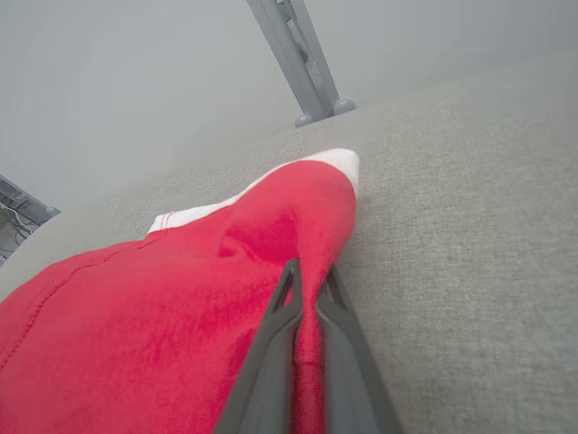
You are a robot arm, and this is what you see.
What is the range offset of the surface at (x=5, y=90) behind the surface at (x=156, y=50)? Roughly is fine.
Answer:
My estimate is 123 mm.
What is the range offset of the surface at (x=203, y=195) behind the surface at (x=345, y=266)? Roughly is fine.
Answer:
My estimate is 131 mm.
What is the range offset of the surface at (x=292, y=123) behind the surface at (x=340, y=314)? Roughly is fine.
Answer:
My estimate is 519 mm.
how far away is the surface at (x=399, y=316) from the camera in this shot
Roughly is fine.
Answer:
The depth is 113 mm.
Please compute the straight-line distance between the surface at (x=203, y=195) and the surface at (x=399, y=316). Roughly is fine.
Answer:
Estimated: 209 mm.
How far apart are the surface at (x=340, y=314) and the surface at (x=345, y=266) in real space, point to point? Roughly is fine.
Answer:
That's roughly 70 mm.
